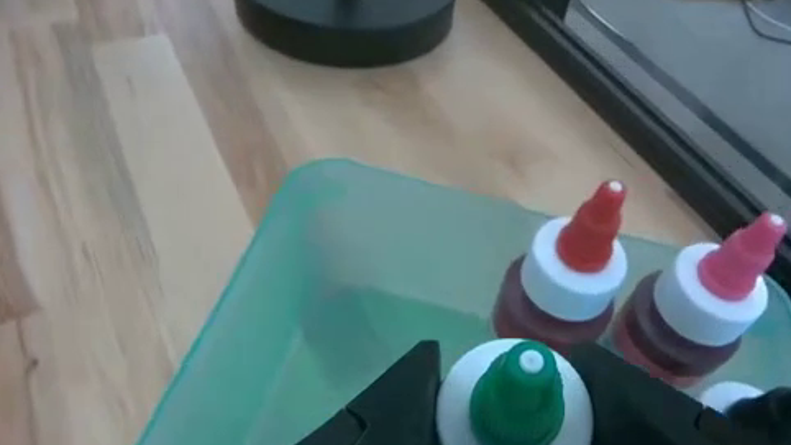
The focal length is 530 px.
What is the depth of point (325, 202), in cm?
19.9
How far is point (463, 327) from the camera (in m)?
0.239
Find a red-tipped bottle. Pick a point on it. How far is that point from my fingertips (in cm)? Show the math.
Where the fingertips would meet: at (506, 359), depth ≈ 10.9 cm
Red-tipped bottle: at (553, 309), depth ≈ 14.9 cm
Ahead = object depth − fingertip depth = 14.9 − 10.9 = 4.0 cm
Right of the fingertips ≈ 1.7 cm
Down from the fingertips ≈ -0.7 cm
Straight-line distance = √(ahead² + right² + down²) = √(4.0² + 1.7² + (-0.7)²) = 4.4 cm
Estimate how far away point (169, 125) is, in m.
0.289
